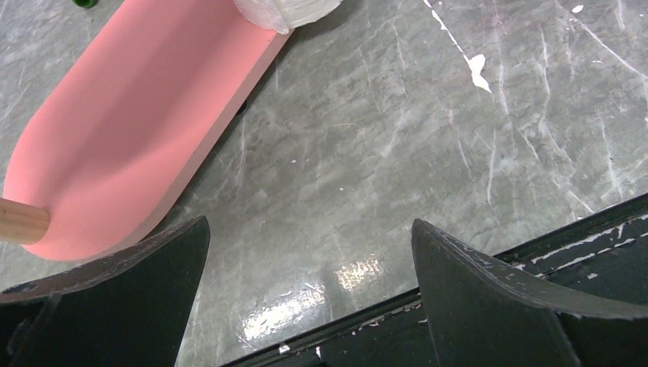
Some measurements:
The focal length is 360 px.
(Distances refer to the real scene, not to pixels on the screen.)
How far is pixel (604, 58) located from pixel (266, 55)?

24.1cm

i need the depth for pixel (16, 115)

37.7cm

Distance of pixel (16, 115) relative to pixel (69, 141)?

14.1cm

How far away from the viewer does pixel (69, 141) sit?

30.1cm

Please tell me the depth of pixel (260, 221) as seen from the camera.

26.5cm

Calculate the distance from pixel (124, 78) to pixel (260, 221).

18.1cm

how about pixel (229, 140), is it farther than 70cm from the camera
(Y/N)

N

